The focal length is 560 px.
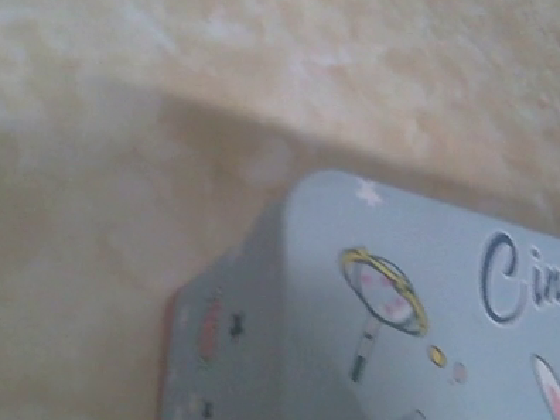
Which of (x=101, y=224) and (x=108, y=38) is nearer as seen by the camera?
(x=101, y=224)

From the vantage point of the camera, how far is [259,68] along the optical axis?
8.65 inches

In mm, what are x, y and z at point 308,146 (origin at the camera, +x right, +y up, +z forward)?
(11, 24, 216)

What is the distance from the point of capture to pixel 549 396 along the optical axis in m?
0.118

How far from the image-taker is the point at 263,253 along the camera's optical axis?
0.110 metres

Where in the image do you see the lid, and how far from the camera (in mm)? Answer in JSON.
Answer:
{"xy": [473, 358], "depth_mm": 112}

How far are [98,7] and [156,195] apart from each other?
0.230 feet

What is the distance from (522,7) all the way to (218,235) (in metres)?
0.281

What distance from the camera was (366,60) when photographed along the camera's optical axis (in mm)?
255

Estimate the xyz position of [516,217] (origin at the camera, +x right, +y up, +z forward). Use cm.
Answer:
(11.4, -0.4, 26.8)

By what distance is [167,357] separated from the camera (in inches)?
6.10

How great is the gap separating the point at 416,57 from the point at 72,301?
202 millimetres

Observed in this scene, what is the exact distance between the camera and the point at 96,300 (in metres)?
0.153

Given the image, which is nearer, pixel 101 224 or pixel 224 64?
pixel 101 224

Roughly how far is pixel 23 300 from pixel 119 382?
3.3cm

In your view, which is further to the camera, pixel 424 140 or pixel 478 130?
pixel 478 130

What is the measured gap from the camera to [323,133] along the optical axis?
0.223 m

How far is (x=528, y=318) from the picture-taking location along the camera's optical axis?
0.125 meters
